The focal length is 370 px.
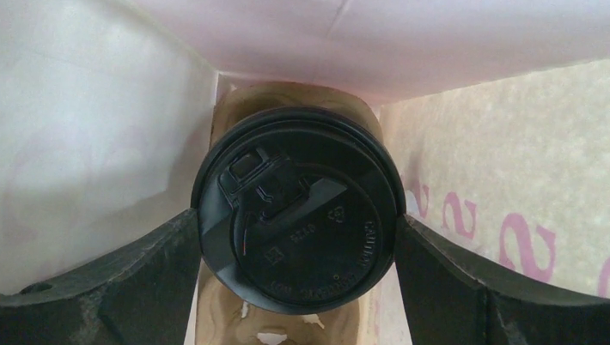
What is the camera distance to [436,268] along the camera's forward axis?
9.9 cm

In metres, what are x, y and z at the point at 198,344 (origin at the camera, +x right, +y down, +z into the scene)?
(-0.047, 0.077, 0.164)

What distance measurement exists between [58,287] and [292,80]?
0.413 ft

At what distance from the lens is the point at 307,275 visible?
137 mm

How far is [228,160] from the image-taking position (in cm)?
12.9

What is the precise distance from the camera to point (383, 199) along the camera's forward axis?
0.430ft

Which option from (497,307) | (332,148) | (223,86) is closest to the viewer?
(497,307)

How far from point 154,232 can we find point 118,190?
2.0 cm

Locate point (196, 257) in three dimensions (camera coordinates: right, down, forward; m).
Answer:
(-0.040, 0.031, 0.136)

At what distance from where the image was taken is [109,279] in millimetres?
79

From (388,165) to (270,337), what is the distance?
93 mm

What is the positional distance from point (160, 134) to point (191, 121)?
0.022 meters

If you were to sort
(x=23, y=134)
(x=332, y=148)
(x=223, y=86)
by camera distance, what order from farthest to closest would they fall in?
(x=223, y=86) → (x=332, y=148) → (x=23, y=134)

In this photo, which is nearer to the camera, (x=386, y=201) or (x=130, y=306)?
(x=130, y=306)

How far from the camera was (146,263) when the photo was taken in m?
0.094

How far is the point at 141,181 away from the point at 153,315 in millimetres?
53

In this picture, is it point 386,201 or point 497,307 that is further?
point 386,201

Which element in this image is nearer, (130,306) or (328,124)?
(130,306)

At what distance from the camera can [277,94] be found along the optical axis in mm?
170

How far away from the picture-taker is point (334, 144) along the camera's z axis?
12.7 centimetres

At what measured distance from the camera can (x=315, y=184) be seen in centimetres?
13.1

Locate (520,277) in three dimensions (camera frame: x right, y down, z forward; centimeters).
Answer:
(4.9, 2.4, 8.3)
